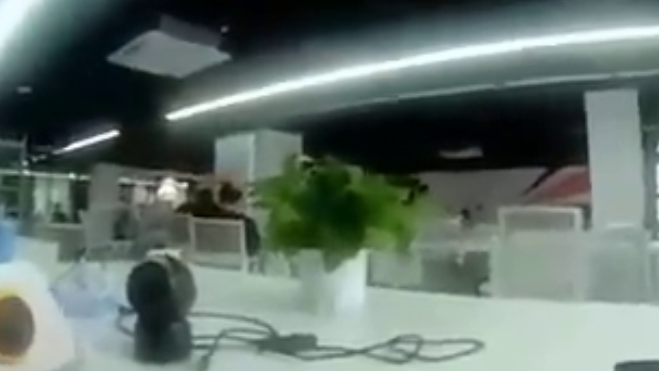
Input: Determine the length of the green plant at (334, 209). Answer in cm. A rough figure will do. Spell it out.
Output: thirty-four centimetres
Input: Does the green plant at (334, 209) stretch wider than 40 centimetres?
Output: no
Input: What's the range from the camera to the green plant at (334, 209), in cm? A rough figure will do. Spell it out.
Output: eighty-seven centimetres
